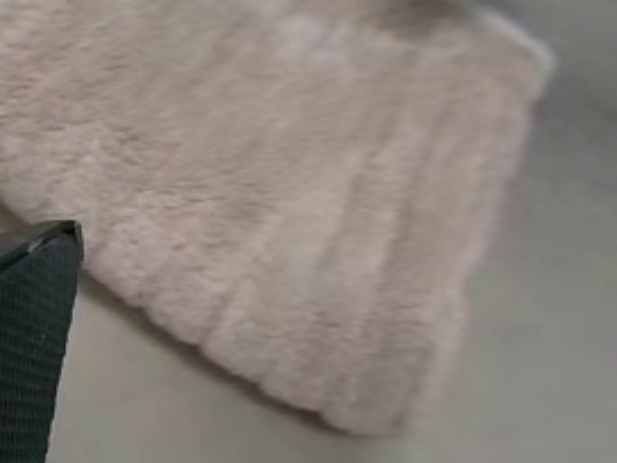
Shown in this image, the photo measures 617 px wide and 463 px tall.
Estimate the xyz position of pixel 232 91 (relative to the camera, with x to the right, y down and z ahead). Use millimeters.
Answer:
(-17, -32, 207)

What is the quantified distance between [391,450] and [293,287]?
0.119 ft

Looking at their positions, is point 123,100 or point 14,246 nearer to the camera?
point 14,246

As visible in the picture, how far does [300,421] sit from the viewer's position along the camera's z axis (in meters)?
0.162

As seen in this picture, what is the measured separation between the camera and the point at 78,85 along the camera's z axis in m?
0.184

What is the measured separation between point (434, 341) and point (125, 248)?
2.54 inches

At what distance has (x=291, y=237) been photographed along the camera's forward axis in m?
0.187

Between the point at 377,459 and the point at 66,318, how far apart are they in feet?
0.262

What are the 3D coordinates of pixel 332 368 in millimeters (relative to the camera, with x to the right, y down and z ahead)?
(5, 26, 170)

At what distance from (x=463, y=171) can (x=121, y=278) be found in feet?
0.326

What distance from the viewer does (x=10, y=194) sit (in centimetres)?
16.8

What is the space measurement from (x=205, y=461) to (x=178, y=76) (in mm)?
89

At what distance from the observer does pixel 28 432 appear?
87mm

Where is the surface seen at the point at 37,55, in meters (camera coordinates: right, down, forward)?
(-0.055, -0.036, 0.181)

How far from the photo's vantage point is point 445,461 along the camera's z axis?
16.8 centimetres

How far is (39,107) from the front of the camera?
17.7 cm

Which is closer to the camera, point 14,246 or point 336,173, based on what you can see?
point 14,246

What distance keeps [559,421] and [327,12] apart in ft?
0.430

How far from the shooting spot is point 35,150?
0.173 metres

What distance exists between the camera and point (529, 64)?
0.282 metres

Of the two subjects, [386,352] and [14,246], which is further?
[386,352]
